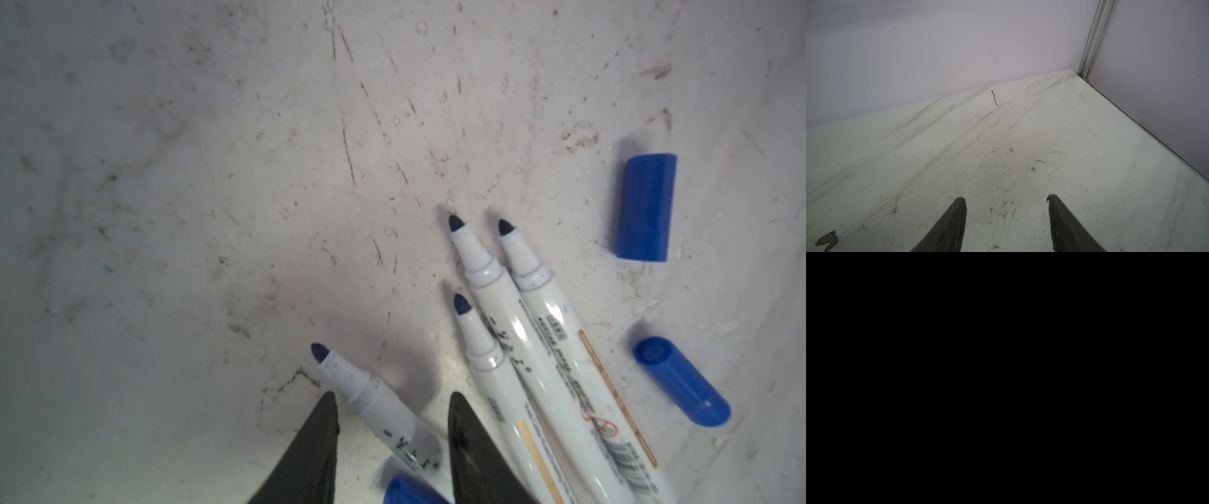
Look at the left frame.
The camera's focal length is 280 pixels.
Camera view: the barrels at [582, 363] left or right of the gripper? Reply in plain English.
To line up with the barrels at [582, 363], the gripper must shift right.
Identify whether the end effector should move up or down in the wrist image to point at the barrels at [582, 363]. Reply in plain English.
Aiming the end effector at the barrels at [582, 363] requires, in the camera image, a move up.
